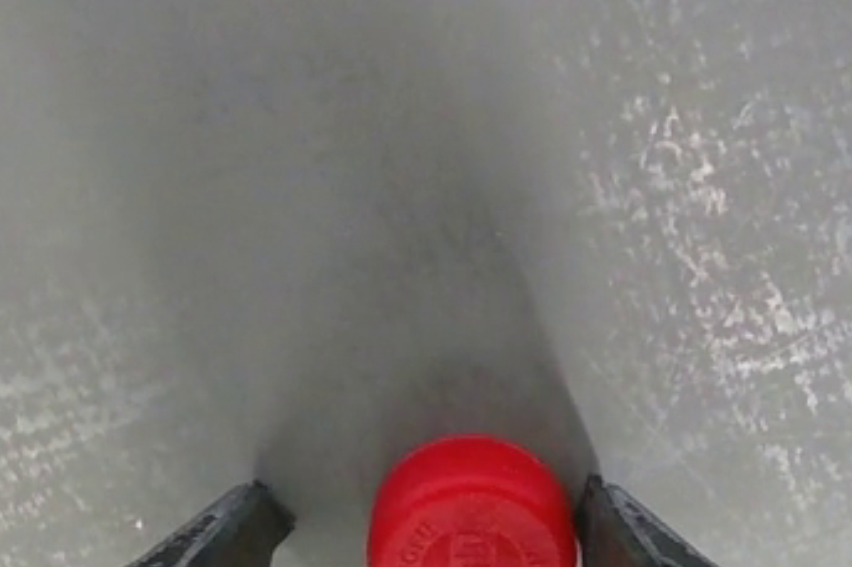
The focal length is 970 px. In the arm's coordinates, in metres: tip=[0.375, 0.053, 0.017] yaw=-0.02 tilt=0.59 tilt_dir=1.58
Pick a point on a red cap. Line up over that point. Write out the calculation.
Red cap: at (469, 536)
Spot straight below the gripper: (426, 503)
Error right in the image ≈ 0.006 m
Error up in the image ≈ -0.001 m
Image right, in the arm's axes = (cos(yaw), sin(yaw)) = (cos(-0.02), sin(-0.02)) = (1.000, -0.020)
Image up, in the arm's axes = (-sin(yaw), cos(yaw)) = (0.020, 1.000)
Move = error right × image right + error up × image up = 0.006 × (1.000, -0.020) + (-0.001) × (0.020, 1.000) = (0.006, -0.001) m
Goal = tip + move = (0.375, 0.053) + (0.006, -0.001) = (0.381, 0.052) m
Distance to move = √(0.006² + (-0.001)²) = 0.006 m
Lined up before moving (within 0.02 m)? 0.006 < 0.02, so yes
